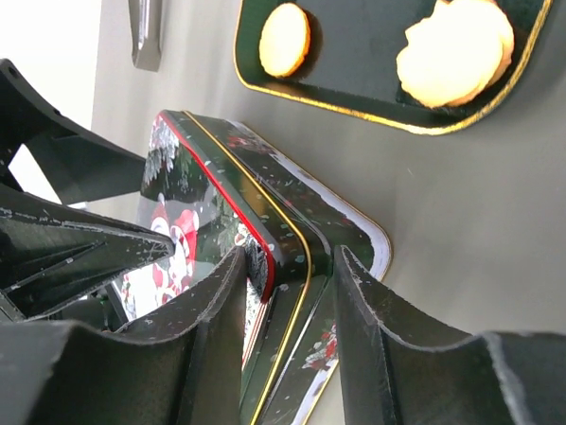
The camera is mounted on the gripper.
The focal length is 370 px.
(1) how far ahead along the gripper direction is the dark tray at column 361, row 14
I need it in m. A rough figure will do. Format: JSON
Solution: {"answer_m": 0.11}
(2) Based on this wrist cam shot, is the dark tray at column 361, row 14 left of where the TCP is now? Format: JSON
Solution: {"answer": false}
